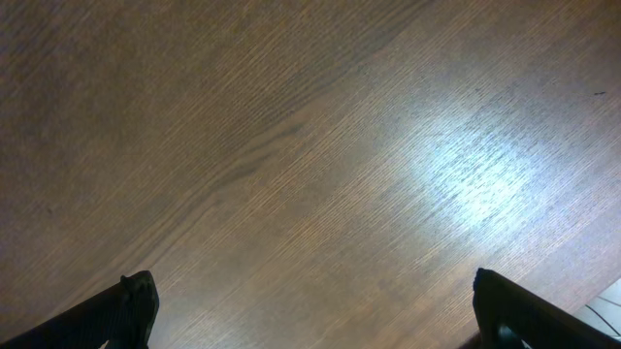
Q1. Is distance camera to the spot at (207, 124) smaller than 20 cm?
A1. no

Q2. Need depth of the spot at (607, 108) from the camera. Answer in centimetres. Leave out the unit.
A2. 30

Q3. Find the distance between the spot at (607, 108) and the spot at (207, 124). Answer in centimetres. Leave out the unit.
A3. 38

